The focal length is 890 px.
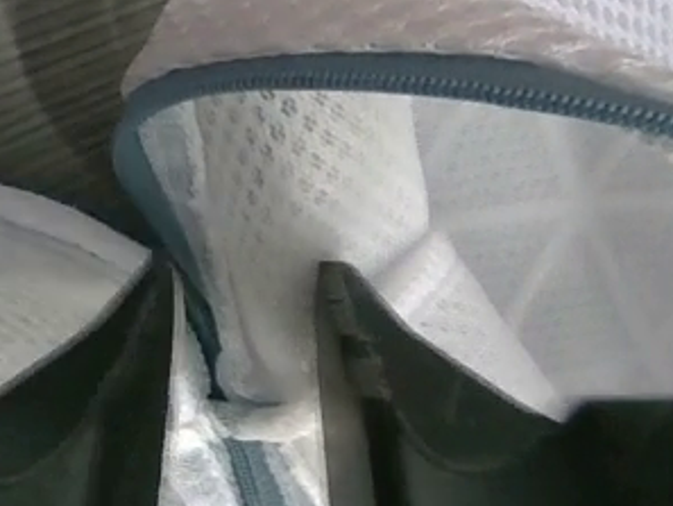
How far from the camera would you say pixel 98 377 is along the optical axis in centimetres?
9.1

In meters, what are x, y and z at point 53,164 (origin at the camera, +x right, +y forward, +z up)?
(-0.045, 0.139, 0.014)

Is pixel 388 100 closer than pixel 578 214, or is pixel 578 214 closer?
pixel 388 100

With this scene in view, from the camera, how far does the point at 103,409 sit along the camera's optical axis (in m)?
0.082

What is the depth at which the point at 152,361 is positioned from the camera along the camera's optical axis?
0.343ft

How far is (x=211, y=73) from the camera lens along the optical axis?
0.364 ft

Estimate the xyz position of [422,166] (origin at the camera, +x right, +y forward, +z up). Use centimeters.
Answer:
(1.6, 16.5, 1.6)

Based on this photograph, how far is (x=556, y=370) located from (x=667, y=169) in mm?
47

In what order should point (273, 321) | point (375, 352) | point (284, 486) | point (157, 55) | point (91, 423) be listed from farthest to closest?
point (284, 486) > point (273, 321) > point (157, 55) > point (375, 352) > point (91, 423)

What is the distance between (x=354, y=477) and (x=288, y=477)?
0.080 meters

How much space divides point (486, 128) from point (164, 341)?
3.13 inches

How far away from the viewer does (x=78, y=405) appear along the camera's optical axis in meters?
0.083

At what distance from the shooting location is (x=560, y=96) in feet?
0.332

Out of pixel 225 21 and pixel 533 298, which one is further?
pixel 533 298

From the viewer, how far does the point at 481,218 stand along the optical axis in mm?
175

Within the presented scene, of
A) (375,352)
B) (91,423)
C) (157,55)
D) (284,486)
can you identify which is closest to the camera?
(91,423)

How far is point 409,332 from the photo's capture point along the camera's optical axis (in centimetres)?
10.8

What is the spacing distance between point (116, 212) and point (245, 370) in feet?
0.113

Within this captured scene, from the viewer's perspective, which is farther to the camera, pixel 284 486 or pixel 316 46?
pixel 284 486

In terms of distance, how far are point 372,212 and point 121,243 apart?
4.1cm

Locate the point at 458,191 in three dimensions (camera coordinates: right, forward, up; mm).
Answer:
(23, 172, 12)

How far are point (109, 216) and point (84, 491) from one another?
90 millimetres

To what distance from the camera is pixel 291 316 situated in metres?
0.141
